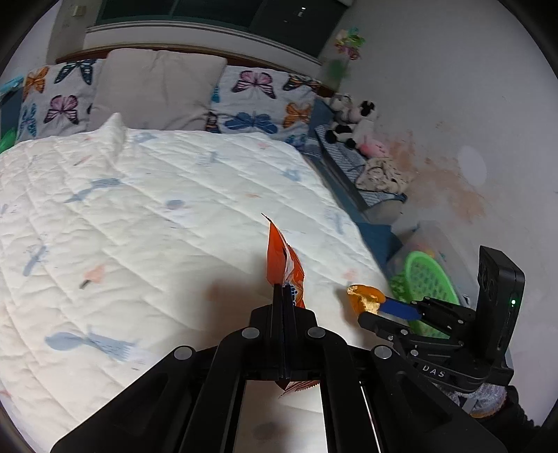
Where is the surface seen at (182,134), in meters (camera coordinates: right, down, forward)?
(-0.183, -0.198, 0.350)

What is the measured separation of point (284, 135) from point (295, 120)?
107 mm

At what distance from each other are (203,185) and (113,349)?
0.236 m

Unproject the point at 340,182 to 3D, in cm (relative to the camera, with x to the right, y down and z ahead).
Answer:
(35.1, -31.2, 115.3)

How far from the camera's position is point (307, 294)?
0.773 ft

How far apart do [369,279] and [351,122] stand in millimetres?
1148

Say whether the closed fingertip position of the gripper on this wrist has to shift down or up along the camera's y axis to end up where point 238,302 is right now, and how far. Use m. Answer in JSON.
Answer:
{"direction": "down", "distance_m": 0.029}

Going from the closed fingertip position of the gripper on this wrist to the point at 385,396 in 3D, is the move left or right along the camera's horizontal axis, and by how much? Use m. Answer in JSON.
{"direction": "right", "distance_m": 0.033}

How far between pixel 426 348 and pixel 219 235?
239 mm

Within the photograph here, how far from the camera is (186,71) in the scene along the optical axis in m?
0.647

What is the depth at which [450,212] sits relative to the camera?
2.597 ft

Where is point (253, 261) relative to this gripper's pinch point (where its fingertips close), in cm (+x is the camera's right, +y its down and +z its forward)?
(-2.8, -0.8, 10.6)

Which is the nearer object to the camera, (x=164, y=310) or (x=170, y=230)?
(x=164, y=310)

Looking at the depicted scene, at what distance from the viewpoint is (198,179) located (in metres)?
0.286

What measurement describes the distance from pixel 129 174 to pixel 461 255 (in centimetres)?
120.0

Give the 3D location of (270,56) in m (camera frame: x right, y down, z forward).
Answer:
(-0.064, -1.471, 1.285)

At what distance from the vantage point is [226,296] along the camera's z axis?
19.8 centimetres

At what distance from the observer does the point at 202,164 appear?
12.32 inches

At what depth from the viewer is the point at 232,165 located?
340mm

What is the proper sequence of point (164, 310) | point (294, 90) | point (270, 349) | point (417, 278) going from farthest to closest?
point (294, 90)
point (417, 278)
point (164, 310)
point (270, 349)

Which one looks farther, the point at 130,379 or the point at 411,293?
the point at 411,293

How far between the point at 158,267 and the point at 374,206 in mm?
985

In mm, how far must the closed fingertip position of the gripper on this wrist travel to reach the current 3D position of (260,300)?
85

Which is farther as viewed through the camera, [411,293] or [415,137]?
[415,137]

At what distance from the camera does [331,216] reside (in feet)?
1.159

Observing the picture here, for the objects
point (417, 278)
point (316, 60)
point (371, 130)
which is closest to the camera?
point (417, 278)

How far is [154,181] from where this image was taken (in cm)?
25.1
